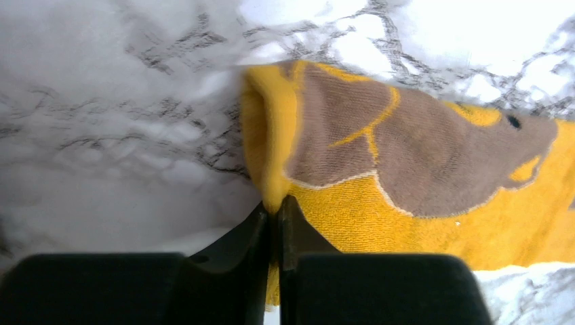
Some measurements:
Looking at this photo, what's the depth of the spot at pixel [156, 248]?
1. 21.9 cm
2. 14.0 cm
2.
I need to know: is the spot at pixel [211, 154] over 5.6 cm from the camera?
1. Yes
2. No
1.
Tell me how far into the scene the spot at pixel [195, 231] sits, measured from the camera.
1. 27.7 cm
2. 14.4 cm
2.
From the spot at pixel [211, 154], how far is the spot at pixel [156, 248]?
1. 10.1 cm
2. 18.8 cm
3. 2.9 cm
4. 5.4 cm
4.
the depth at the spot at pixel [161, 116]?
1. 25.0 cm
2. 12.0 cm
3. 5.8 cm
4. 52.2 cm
2.
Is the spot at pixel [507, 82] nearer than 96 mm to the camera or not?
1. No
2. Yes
1.
